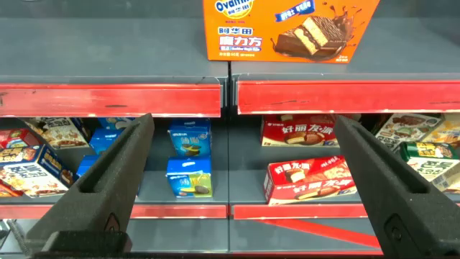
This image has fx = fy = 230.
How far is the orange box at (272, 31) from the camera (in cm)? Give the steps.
Real size ≈ 18.4 cm
Edges: (205, 31), (364, 31)
Size in pixels = 364 − 205 = 159 px
Distance = focal length × real size / size in pixels = 230 × 18.4 / 159 = 26.6 cm
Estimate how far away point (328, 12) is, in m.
0.25
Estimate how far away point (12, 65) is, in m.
0.29
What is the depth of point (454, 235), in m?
0.06
